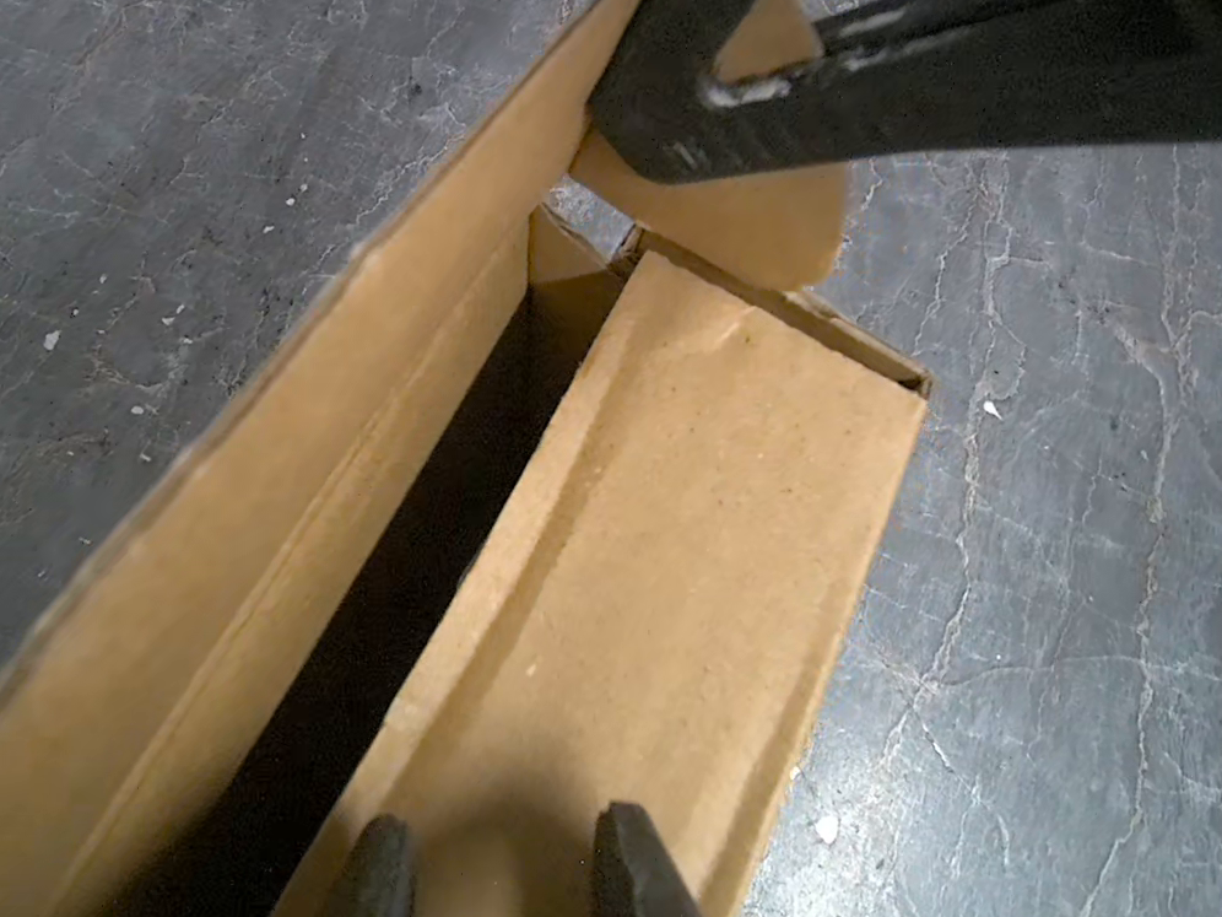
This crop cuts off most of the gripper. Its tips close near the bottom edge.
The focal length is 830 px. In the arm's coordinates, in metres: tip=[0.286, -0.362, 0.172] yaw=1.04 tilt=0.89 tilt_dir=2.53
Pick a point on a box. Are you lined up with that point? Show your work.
Box: at (623, 441)
Going straight down, the gripper lands at: (495, 874)
Offset right in the image ≈ 0.019 m
Offset up in the image ≈ 0.051 m
Image right, in the arm's axes = (cos(yaw), sin(yaw)) = (cos(1.04), sin(1.04)) = (0.506, 0.862)
Image up, in the arm's axes = (-sin(yaw), cos(yaw)) = (-0.862, 0.506)
Move = offset right × image right + offset up × image up = 0.019 × (0.506, 0.862) + 0.051 × (-0.862, 0.506) = (-0.034, 0.042) m
Goal = tip + move = (0.286, -0.362) + (-0.034, 0.042) = (0.252, -0.320) m
Distance to move = √((-0.034)² + 0.042²) = 0.054 m
Lined up (within 0.02 m)? 0.054 ≥ 0.02, so no
